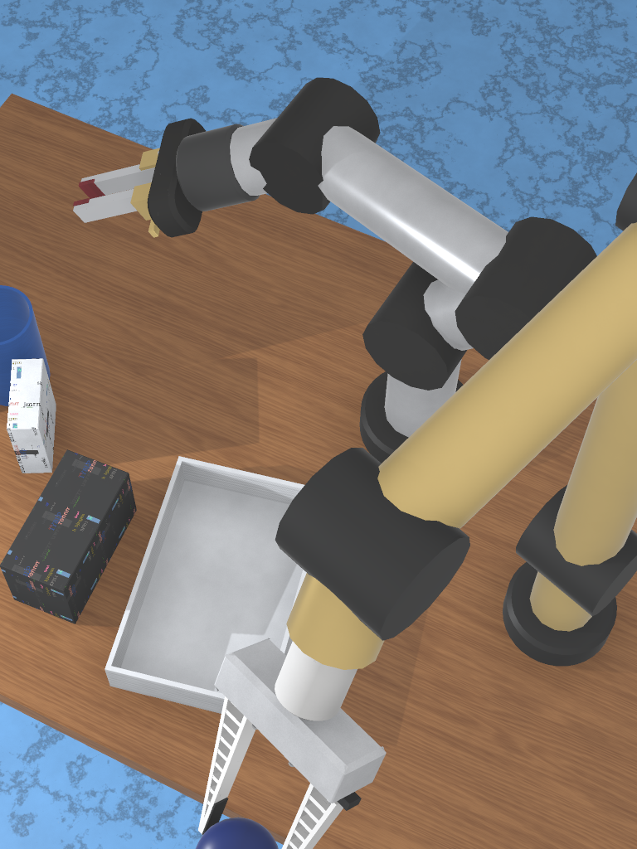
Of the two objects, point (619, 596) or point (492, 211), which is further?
point (492, 211)

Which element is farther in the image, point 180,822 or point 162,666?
point 180,822

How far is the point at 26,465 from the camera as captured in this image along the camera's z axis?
1.341 m

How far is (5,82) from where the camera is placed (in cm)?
249.6

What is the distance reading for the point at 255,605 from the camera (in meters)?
1.285

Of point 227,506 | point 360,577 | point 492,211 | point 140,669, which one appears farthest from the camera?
point 492,211

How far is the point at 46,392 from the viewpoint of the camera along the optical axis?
4.387 ft

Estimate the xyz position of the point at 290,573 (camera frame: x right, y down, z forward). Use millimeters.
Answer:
(-25, 136, 1302)

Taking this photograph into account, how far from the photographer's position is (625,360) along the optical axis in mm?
780

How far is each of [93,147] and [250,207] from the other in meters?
0.192

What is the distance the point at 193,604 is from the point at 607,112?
1.514 meters

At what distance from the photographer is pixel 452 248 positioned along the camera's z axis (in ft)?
3.729

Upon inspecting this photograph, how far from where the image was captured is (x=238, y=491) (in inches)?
52.77

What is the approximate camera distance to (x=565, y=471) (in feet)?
4.471

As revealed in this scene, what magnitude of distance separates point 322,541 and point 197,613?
52.9 centimetres

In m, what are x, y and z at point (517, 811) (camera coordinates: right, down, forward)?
(0.167, 0.324, 1.197)

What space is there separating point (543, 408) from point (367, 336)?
0.455m
